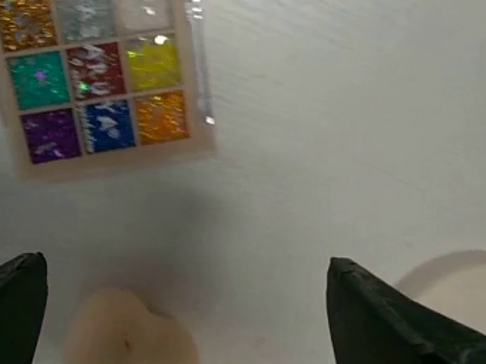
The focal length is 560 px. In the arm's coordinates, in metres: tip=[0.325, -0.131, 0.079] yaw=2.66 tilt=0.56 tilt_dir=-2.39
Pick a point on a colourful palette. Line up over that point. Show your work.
Colourful palette: pixel (98, 64)
Going straight down, the gripper lands at: (155, 187)
Gap right in the picture ~ -0.018 m
Gap up in the picture ~ 0.047 m
Picture right, in the arm's axes = (cos(yaw), sin(yaw)) = (cos(2.66), sin(2.66)) = (-0.886, 0.463)
Picture up, in the arm's axes = (-sin(yaw), cos(yaw)) = (-0.463, -0.886)
Move = gap right * picture right + gap up * picture up = -0.018 * (-0.886, 0.463) + 0.047 * (-0.463, -0.886) = (-0.006, -0.050) m
Goal = tip + move = (0.325, -0.131) + (-0.006, -0.050) = (0.319, -0.181) m
Distance to move = sqrt((-0.006)**2 + (-0.050)**2) = 0.050 m
Lined up before moving (within 0.02 m)? 0.050 >= 0.02, so no
